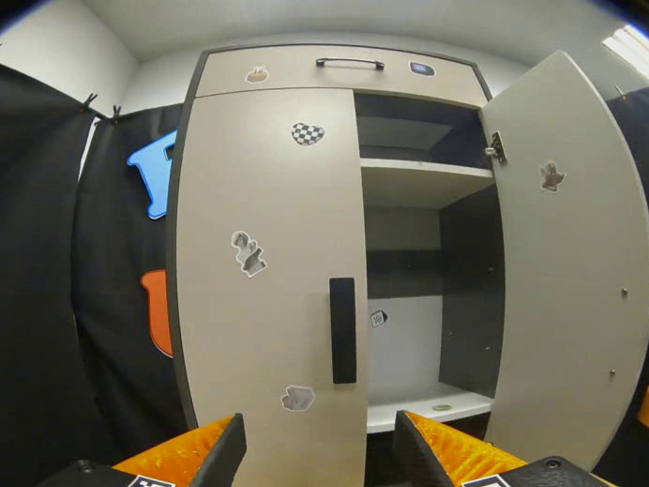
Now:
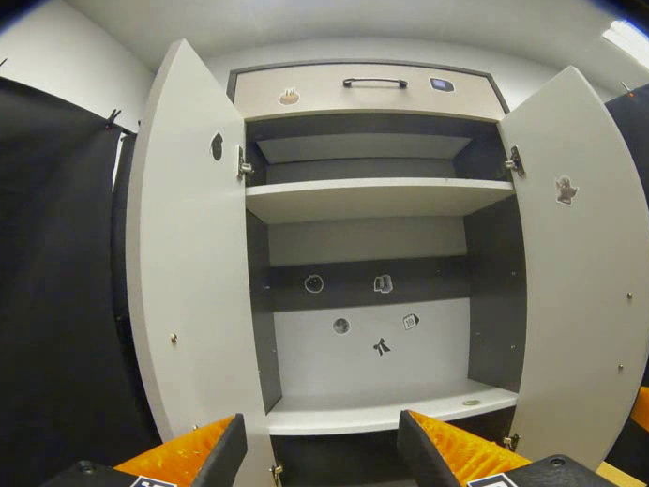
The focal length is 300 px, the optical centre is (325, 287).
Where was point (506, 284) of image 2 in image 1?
[482, 281]
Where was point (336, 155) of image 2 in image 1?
hidden
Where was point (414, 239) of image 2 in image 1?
[391, 234]
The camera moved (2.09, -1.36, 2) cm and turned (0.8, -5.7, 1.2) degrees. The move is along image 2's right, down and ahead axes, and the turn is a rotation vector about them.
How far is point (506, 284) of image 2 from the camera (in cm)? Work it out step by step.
Same point in image 1: (482, 281)
Lens distortion: too large to triangulate
Estimated depth ≈ 50.3 cm
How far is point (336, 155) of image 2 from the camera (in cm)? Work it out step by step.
Same point in image 1: hidden, so can't triangulate
Estimated depth ≈ 62.1 cm
